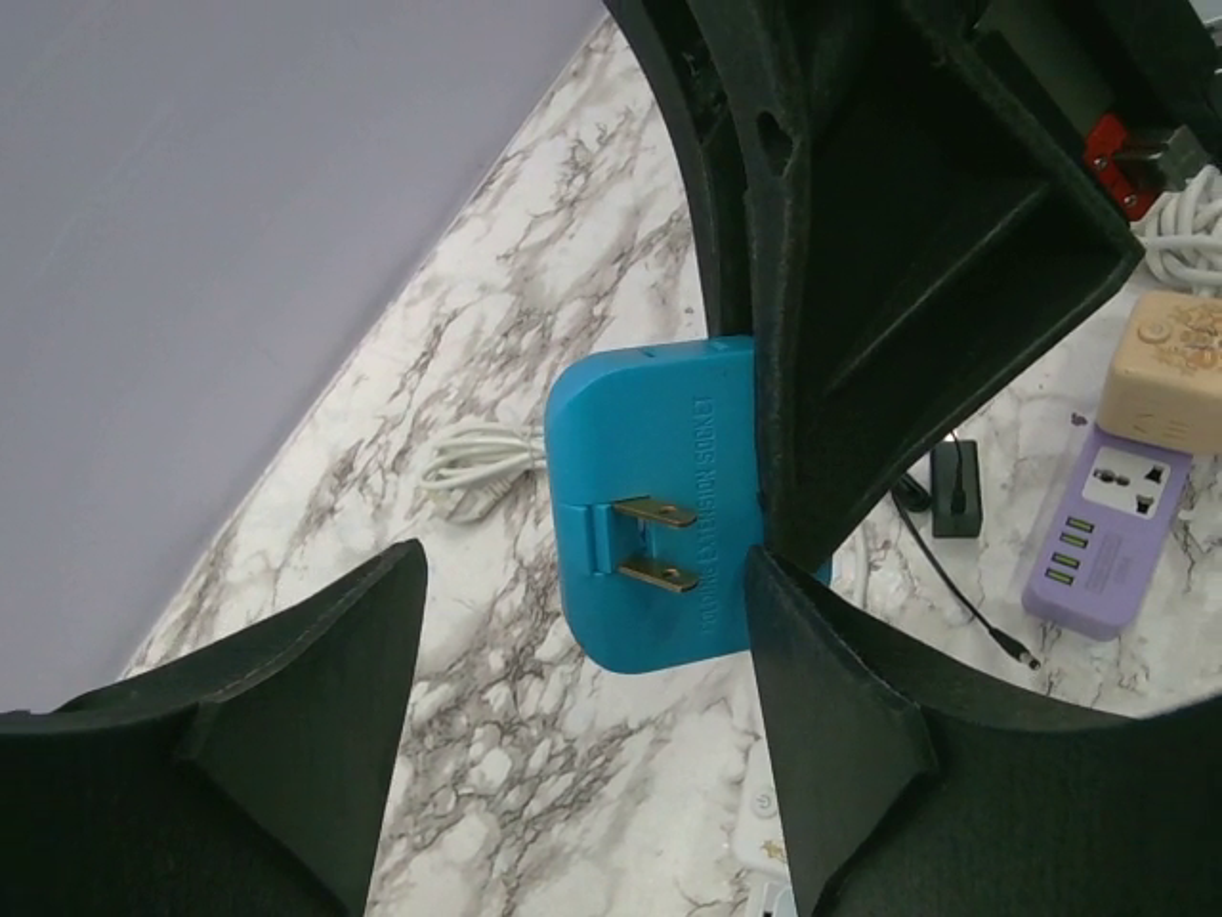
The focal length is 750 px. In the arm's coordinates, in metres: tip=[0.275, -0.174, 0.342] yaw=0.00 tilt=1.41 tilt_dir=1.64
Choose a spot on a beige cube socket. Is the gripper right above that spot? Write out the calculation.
Beige cube socket: at (1165, 377)
Going straight down, the gripper lands at: (583, 562)
Error right in the picture: about 0.198 m
Error up in the picture: about 0.156 m
Picture right, in the arm's axes = (cos(yaw), sin(yaw)) = (cos(0.00), sin(0.00)) = (1.000, 0.000)
Picture up, in the arm's axes = (-sin(yaw), cos(yaw)) = (0.000, 1.000)
Move = error right * picture right + error up * picture up = 0.198 * (1.000, 0.000) + 0.156 * (0.000, 1.000) = (0.198, 0.156) m
New position = tip + move = (0.275, -0.174) + (0.198, 0.156) = (0.473, -0.018) m
Distance to move = sqrt(0.198^2 + 0.156^2) = 0.252 m
Lined up (within 0.02 m)? 0.252 >= 0.02, so no
